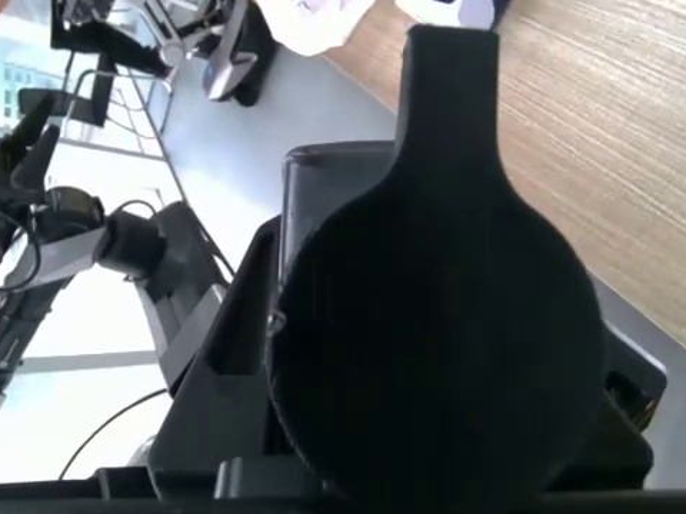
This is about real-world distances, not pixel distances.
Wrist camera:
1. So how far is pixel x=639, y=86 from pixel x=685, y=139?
50 millimetres.
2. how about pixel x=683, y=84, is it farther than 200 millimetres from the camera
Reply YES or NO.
YES.
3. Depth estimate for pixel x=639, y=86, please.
322 millimetres.
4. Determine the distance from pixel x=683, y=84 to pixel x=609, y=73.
49 millimetres.
